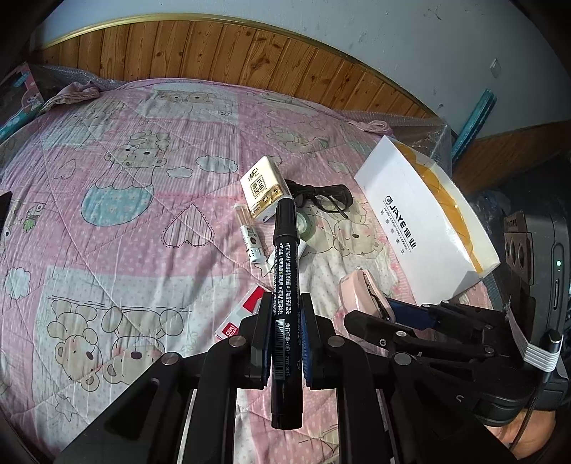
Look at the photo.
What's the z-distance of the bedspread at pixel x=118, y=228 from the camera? 8.0 inches.
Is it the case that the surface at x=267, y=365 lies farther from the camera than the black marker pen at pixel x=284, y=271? No.
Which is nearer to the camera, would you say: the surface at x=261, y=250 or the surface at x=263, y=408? The surface at x=263, y=408.
